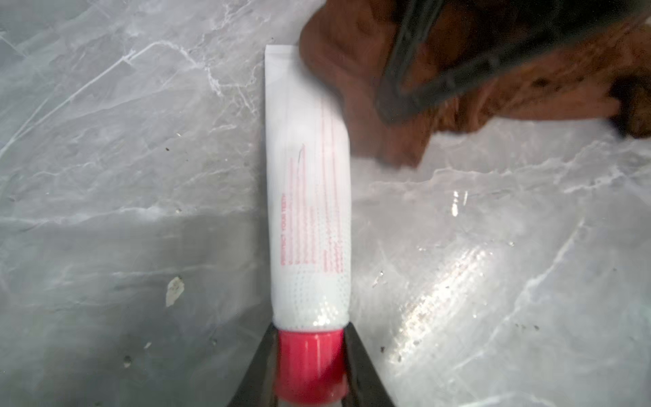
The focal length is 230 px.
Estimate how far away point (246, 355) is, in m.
0.107
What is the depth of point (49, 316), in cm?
11.5
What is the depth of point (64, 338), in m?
0.112
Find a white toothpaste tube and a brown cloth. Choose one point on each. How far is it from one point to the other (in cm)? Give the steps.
White toothpaste tube: pixel (308, 154), depth ~ 10.2 cm
Brown cloth: pixel (541, 85), depth ~ 11.8 cm
Gap across the image ~ 12.6 cm
Depth gap = 11.8 - 10.2 = 1.6 cm
Straight-line distance = sqrt(gap across the image**2 + depth gap**2) = sqrt(12.6**2 + 1.6**2) = 12.7 cm
